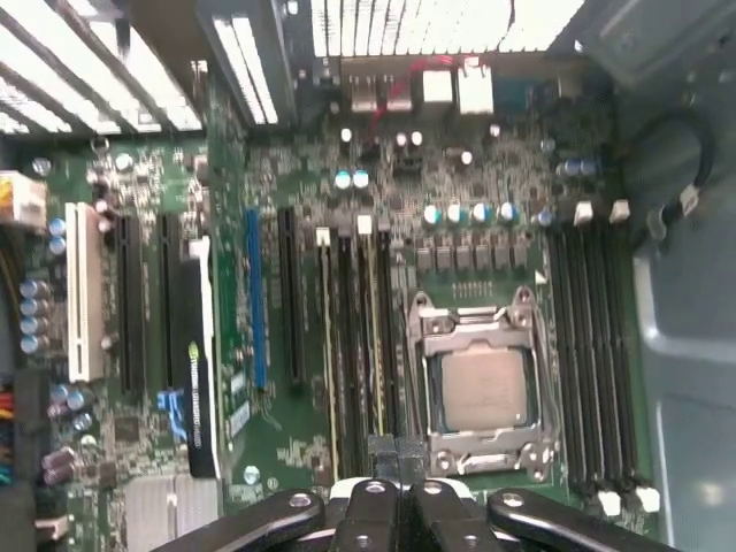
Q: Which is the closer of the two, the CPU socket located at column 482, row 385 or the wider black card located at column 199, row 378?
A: the wider black card
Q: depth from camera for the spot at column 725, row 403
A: about 19.8 centimeters
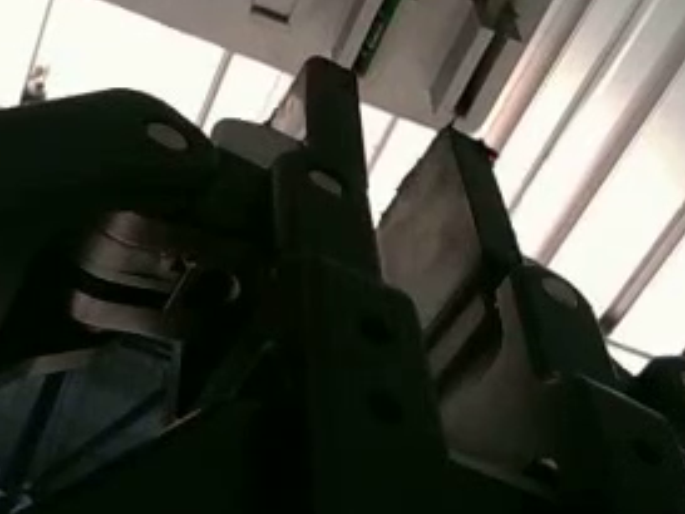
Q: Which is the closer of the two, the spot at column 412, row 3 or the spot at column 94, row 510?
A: the spot at column 94, row 510
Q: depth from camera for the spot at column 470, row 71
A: about 31.2 centimeters
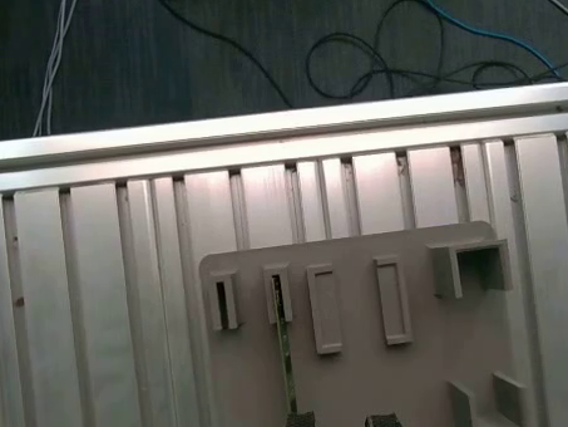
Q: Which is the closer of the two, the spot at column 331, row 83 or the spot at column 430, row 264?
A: the spot at column 430, row 264
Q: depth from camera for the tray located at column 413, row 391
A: about 33.1 centimeters
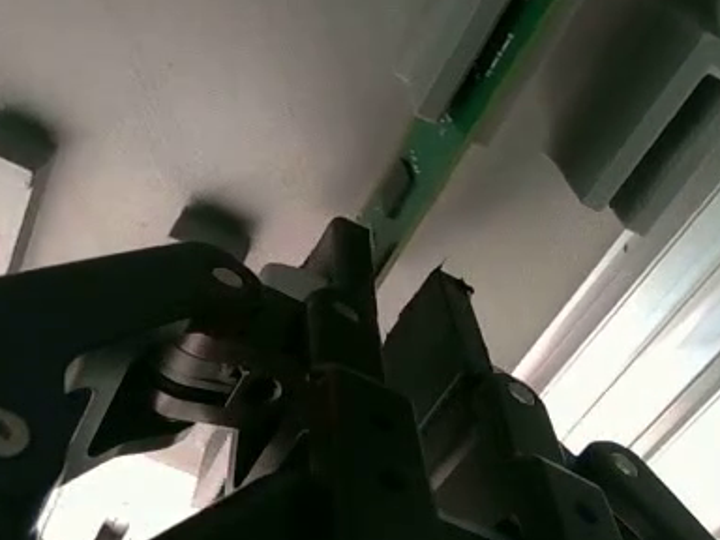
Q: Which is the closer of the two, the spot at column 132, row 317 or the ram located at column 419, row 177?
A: the spot at column 132, row 317
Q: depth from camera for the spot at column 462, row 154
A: about 13.4 centimeters
